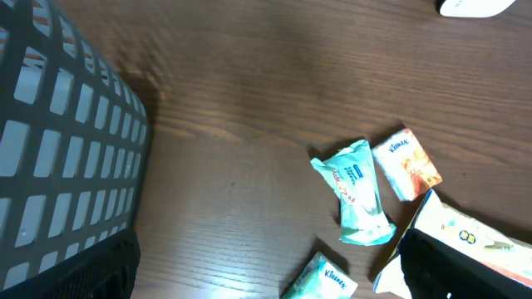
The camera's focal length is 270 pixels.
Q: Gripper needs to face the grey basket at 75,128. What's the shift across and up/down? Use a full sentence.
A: Lining up the fingers on the grey basket at 75,128 means moving them 12.0 cm to the left and 1.1 cm up.
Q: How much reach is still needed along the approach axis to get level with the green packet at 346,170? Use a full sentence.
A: Ignoring sideways offset, the green packet at 346,170 is ahead of the fingertips along the gripper's axis by 19.5 cm.
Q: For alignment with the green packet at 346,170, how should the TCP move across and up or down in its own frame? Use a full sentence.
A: In the tool frame, pointing the fingers straight at the green packet at 346,170 calls for a shift of 8.9 cm to the right and 8.4 cm down.
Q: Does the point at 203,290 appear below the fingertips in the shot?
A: Yes.
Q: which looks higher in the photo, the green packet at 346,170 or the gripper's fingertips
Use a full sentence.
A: In the photo, the green packet at 346,170 appears higher than the gripper's fingertips.
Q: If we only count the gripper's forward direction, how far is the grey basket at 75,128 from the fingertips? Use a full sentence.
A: Along the tool axis, the grey basket at 75,128 sits beyond the tool tip by 8.5 cm.
